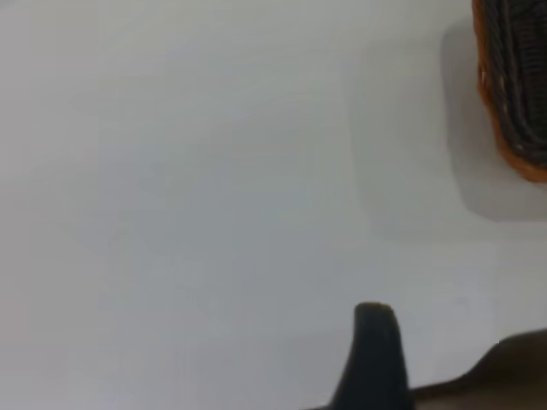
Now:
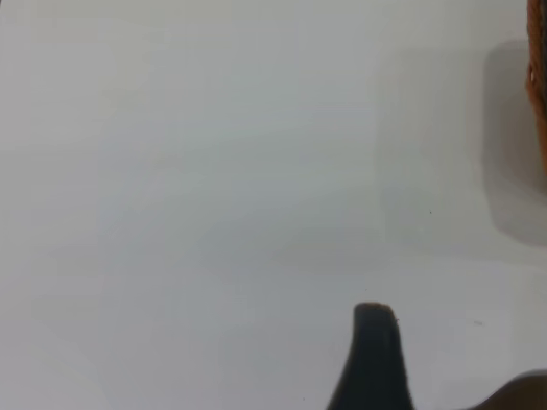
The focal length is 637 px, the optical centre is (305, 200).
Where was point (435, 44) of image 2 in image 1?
[392, 31]
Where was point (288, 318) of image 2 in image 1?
[291, 320]
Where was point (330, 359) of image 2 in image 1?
[332, 352]
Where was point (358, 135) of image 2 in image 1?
[330, 134]
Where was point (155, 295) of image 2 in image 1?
[168, 315]
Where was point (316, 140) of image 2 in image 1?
[292, 144]
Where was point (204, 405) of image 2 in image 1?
[228, 408]
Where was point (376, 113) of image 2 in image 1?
[344, 110]
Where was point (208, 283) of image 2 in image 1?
[214, 297]
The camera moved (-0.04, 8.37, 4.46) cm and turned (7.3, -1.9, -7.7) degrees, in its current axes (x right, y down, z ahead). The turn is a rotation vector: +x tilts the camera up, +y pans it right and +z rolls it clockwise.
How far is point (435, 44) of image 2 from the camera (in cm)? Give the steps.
Match in image 1: (392, 31)
Lens distortion: small
Without the rotation = (392, 31) rotated by (-7.3, 1.9, 7.7) degrees = (427, 129)
Disparity in y = 129 - 44 = 85 px
Pixels from centre = 129 - 200 = -71 px
Depth = (focal length * move down - pixels from centre * move ahead) / disparity = (637 * 8.37 - (-71) * 4.46) / 85 = (5331.69 - (-316.66)) / 85 = 5648.35 / 85 = 66.5 cm
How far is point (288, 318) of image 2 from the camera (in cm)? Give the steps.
Match in image 1: (291, 320)
Lens distortion: small
Without the rotation = (291, 320) rotated by (-7.3, 1.9, 7.7) degrees = (290, 405)
Disparity in y = 405 - 318 = 87 px
Pixels from centre = 405 - 200 = 205 px
Depth = (focal length * move down - pixels from centre * move ahead) / disparity = (637 * 8.37 - 205 * 4.46) / 87 = (5331.69 - 914.3) / 87 = 4417.39 / 87 = 50.8 cm
